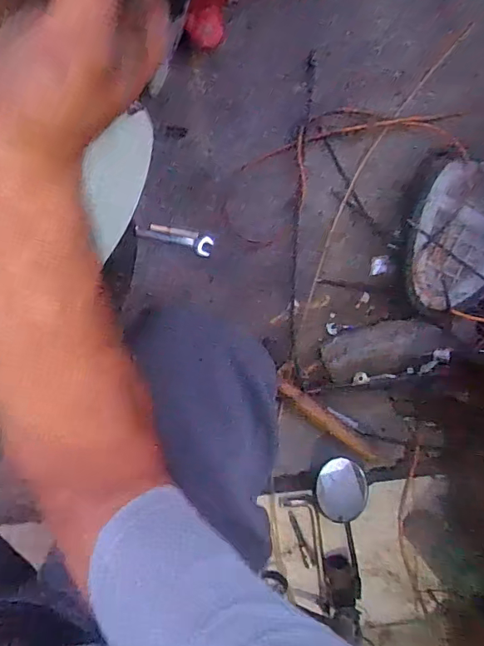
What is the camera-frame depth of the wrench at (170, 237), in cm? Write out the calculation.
Edge pixels: (136, 226), (211, 249)
Physical size parallel to the image plane ≈ 13.8 cm
Apparent size = √((211 - 136)² + (249 - 226)²) = 78 px
Focal length ≈ 470 px
Depth = focal length · physical size / apparent size = 470 · 13.8 / 78 = 83.2 cm
